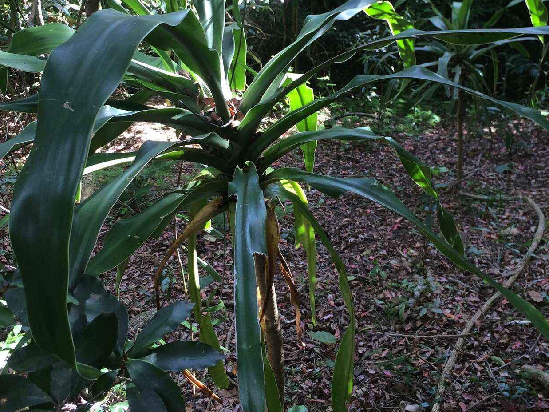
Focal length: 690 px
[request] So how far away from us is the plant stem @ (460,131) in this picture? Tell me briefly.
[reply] Maybe 3820 mm.
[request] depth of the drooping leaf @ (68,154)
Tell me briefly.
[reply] 846 mm or so.
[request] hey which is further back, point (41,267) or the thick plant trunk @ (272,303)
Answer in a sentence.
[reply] The thick plant trunk @ (272,303) is the more distant one.
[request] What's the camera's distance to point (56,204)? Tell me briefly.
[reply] Depth: 823 mm.
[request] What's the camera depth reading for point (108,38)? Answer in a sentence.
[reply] It's about 969 mm away.
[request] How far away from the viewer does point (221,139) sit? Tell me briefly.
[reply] Roughly 1461 mm from the viewpoint.
